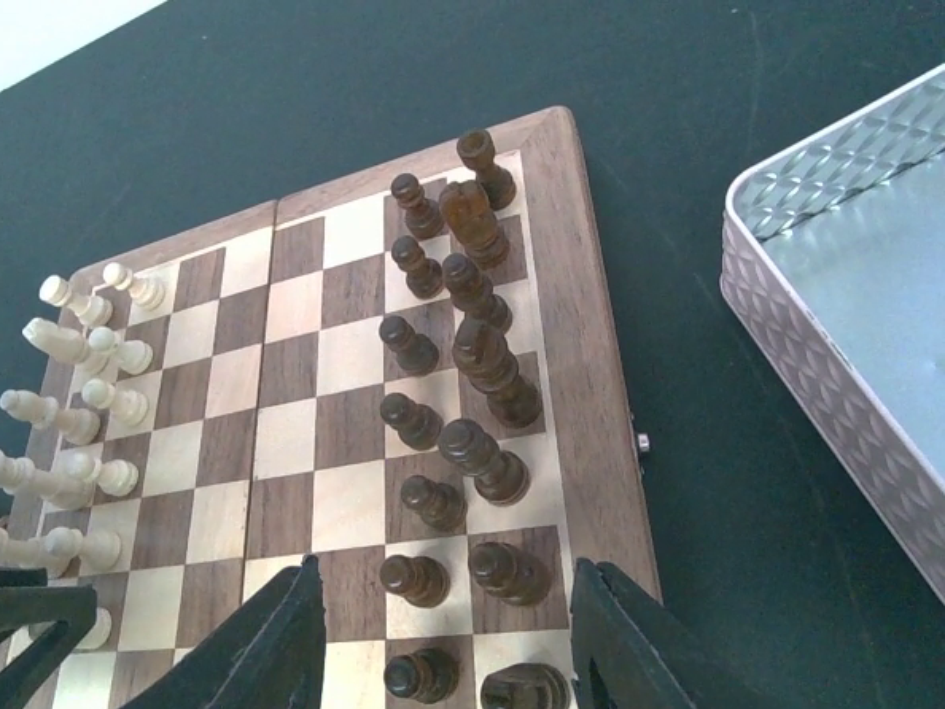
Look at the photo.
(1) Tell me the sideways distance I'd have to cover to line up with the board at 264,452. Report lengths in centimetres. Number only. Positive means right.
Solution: -7.1
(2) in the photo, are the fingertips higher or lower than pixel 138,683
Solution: higher
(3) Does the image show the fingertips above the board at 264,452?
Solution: no
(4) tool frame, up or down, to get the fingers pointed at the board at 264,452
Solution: down
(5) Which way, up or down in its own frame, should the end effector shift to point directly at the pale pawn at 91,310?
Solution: down
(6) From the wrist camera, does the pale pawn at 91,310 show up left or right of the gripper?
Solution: left
